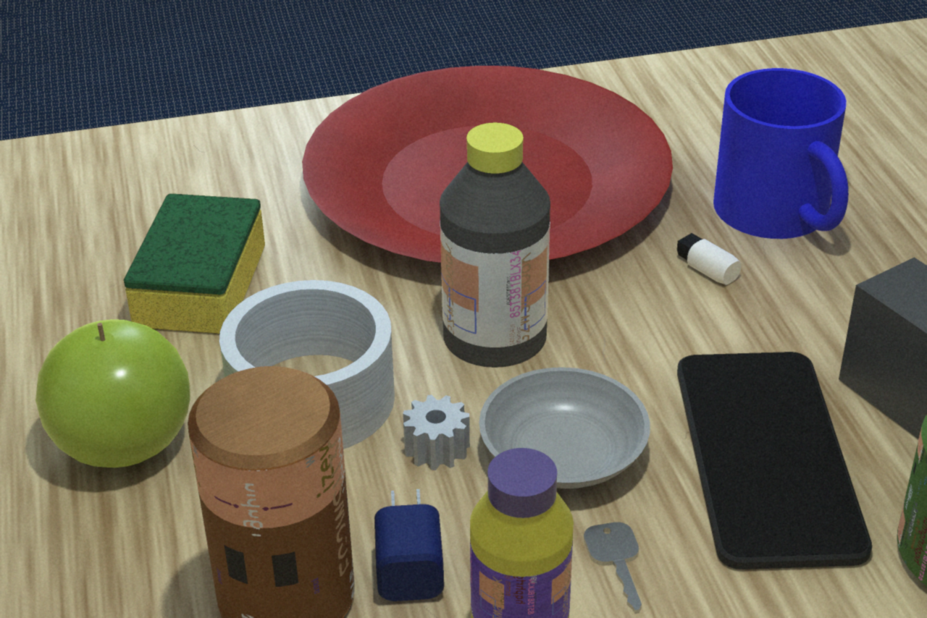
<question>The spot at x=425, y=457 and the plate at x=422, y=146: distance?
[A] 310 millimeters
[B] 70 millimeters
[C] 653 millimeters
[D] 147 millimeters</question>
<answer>[A] 310 millimeters</answer>
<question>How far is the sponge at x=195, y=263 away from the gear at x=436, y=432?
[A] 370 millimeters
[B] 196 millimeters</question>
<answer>[B] 196 millimeters</answer>
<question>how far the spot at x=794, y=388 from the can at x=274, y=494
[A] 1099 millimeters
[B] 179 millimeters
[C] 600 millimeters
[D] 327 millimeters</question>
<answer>[D] 327 millimeters</answer>
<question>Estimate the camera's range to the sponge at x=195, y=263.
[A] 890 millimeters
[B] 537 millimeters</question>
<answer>[A] 890 millimeters</answer>
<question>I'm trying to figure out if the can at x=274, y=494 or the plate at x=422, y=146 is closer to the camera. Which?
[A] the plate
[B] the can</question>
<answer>[B] the can</answer>
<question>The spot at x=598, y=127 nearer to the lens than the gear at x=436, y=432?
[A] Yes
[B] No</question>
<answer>[B] No</answer>
